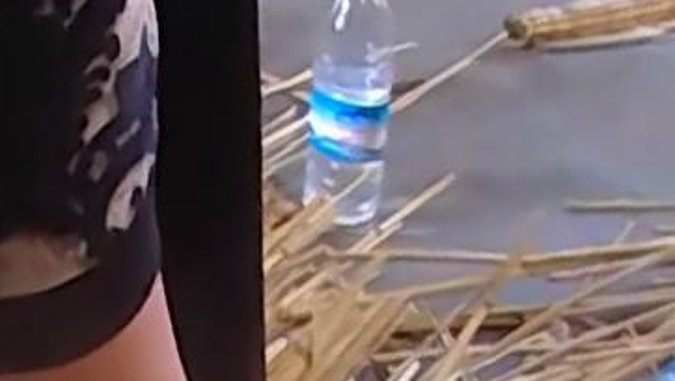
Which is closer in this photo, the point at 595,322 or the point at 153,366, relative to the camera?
the point at 153,366

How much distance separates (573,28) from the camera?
1509 millimetres

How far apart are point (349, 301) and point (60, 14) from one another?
1.863ft

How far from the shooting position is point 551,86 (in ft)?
4.429

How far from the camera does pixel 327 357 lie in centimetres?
76.7

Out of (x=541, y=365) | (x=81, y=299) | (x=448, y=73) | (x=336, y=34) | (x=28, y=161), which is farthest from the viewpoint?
(x=448, y=73)

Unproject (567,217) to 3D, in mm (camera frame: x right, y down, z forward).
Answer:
(199, 24, 1092)

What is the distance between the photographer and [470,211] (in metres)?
1.121

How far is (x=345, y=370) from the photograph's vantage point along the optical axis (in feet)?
2.522

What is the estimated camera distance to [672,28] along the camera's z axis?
1.590m

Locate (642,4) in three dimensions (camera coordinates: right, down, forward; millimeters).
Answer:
(370, -225, 1547)

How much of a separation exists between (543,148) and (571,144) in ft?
0.114

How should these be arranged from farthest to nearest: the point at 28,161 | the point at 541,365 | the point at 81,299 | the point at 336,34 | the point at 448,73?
the point at 448,73 > the point at 336,34 > the point at 541,365 > the point at 81,299 > the point at 28,161

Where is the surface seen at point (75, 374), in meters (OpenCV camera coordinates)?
(-0.058, 0.041, 0.275)

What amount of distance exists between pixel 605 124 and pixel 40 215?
112.3 centimetres

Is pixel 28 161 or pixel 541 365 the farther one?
pixel 541 365

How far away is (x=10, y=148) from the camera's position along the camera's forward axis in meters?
0.232

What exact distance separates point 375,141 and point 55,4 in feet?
2.492

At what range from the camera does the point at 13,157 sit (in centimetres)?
23.3

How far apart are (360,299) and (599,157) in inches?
20.00

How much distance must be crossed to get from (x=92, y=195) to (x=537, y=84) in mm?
1124

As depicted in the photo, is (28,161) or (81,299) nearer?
(28,161)

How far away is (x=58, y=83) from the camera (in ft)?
0.770
